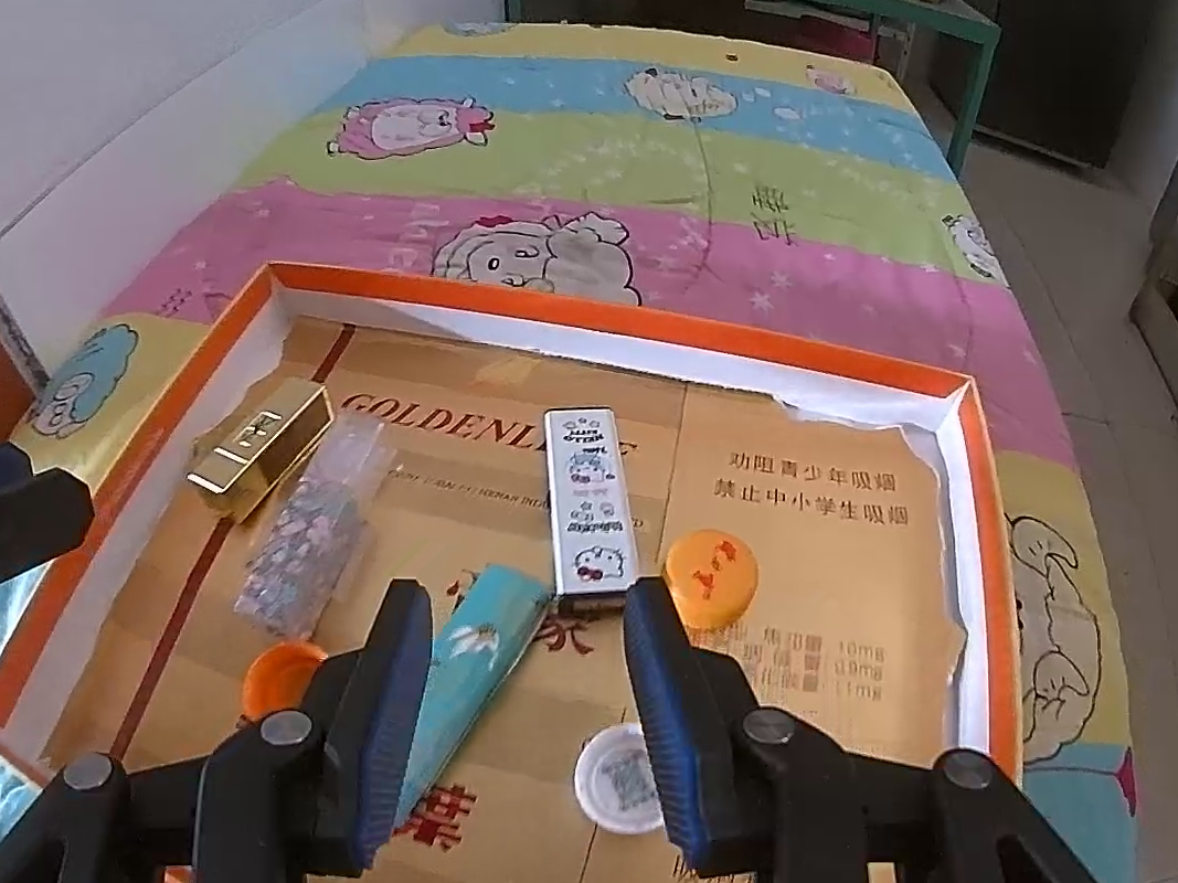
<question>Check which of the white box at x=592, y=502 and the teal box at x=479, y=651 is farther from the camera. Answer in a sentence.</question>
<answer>Of the white box at x=592, y=502 and the teal box at x=479, y=651, the one farther from the camera is the white box.</answer>
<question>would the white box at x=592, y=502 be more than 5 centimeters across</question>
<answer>nope</answer>
